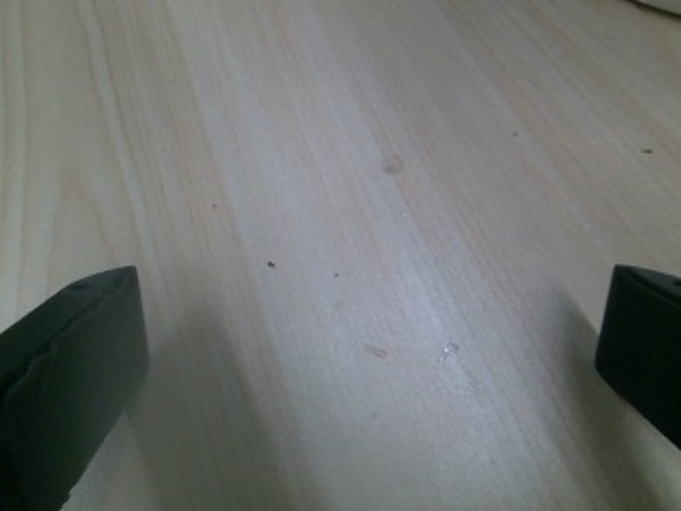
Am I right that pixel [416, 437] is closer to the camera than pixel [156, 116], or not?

yes

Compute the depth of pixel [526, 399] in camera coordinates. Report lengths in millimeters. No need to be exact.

Maybe 93 mm.

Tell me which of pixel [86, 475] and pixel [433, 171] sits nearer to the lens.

Pixel [86, 475], it seems.

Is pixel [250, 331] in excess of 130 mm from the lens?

no

